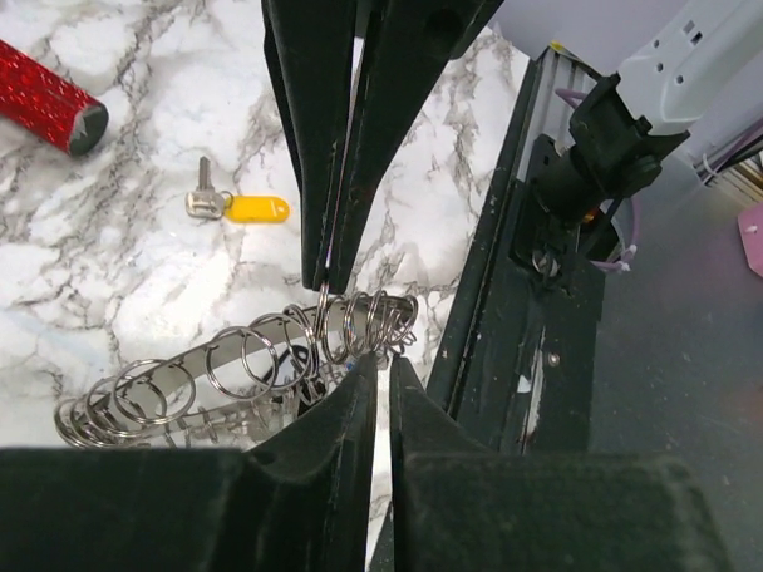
Measured sideways from the fingers, the position of the red cylinder is 0.203 meters to the left.
The side offset from the fingertips to the yellow-headed key works out to 0.110 meters to the left.
The distance from the camera to the red cylinder is 0.290 meters.
